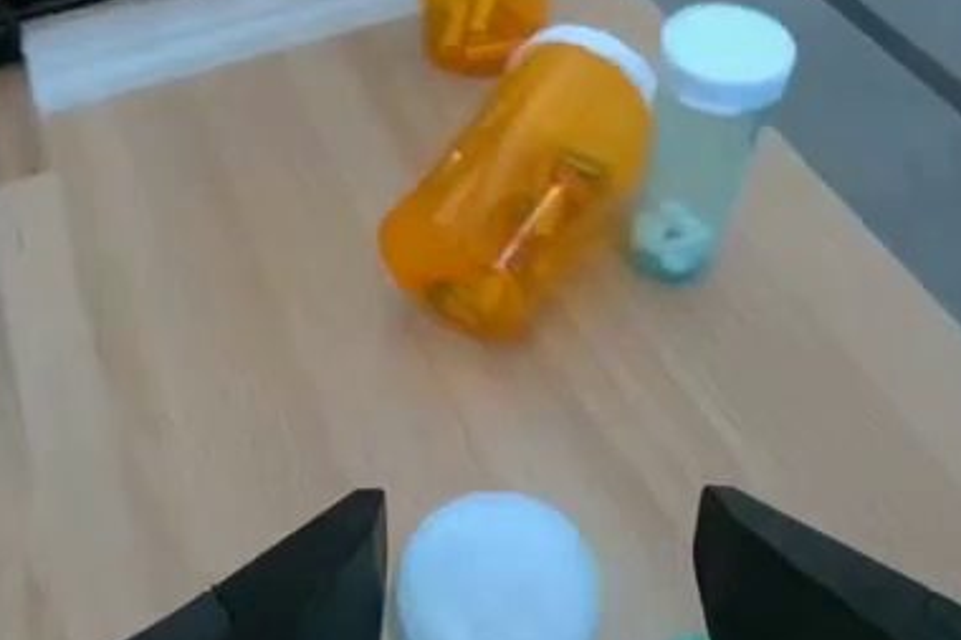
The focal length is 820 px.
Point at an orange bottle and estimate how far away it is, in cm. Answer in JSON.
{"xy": [522, 198], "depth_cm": 18.5}
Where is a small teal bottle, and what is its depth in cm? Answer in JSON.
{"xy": [724, 41], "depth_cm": 16.1}
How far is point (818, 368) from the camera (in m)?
0.195
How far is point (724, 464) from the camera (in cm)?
18.2
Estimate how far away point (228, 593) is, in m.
0.074
